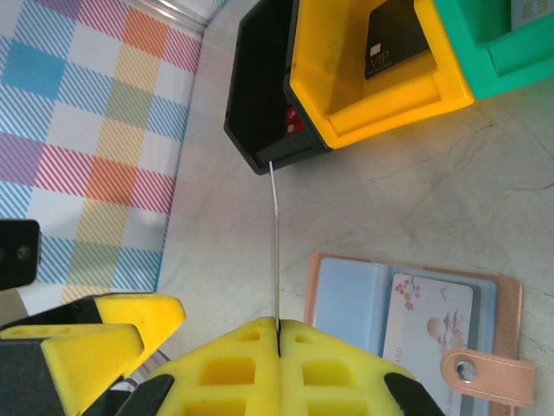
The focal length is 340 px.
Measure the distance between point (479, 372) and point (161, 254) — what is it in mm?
699

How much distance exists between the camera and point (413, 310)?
22.5 cm

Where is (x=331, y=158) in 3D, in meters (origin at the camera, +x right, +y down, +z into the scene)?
(0.059, -0.051, 0.339)

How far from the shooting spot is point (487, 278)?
20.0 centimetres

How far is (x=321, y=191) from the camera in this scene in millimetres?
343

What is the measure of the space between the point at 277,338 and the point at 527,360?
17.4cm

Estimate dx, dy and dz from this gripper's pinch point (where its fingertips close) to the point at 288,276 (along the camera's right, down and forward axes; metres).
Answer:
(0.015, 0.035, 0.264)

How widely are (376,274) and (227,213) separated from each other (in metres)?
0.297

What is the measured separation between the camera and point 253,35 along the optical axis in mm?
399

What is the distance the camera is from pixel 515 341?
18.1 cm

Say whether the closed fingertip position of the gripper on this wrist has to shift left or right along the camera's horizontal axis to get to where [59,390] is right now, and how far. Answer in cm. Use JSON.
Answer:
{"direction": "left", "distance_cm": 9.0}

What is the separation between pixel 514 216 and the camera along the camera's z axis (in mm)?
197

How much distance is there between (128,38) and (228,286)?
2.032ft

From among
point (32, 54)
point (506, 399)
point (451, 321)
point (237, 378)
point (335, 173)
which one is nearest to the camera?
point (237, 378)

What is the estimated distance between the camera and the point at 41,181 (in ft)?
2.114

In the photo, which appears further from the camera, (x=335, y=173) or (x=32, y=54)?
(x=32, y=54)

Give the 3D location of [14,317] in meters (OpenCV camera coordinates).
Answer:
(-0.152, 0.064, 0.198)

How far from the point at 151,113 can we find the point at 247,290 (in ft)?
1.752

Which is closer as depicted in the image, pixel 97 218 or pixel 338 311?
pixel 338 311

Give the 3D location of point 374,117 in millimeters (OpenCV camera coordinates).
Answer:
(76, -69, 254)

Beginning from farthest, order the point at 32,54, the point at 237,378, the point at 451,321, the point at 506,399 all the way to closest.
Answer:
1. the point at 32,54
2. the point at 451,321
3. the point at 506,399
4. the point at 237,378

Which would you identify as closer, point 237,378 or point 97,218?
point 237,378

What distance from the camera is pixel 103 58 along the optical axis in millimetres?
717

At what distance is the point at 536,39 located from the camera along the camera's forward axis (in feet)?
0.551

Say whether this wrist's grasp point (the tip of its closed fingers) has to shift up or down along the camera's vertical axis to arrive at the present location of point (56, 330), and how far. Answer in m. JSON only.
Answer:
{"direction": "down", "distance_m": 0.022}

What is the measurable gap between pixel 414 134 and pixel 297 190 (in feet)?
0.468

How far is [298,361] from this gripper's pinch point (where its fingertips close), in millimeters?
25
